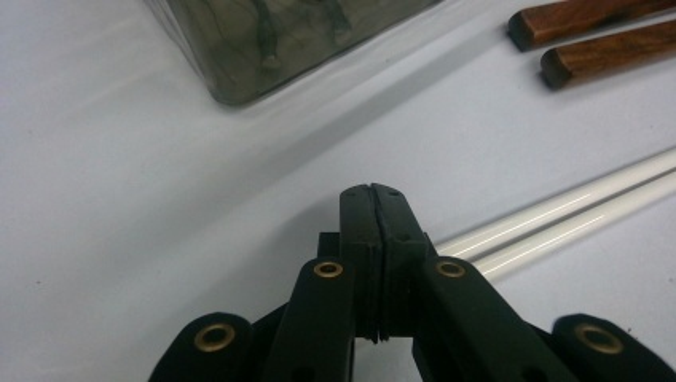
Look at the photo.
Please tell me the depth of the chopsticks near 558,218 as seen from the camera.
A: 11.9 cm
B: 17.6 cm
A
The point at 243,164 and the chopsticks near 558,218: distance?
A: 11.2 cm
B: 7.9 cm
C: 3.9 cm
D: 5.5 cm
A
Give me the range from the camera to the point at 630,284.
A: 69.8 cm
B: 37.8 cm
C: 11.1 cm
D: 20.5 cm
C
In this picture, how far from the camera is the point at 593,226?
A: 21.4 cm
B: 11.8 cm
B
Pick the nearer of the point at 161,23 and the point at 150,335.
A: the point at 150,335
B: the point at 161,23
A
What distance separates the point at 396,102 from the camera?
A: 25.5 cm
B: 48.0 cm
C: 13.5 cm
C
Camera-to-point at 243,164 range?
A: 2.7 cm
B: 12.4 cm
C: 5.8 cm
B
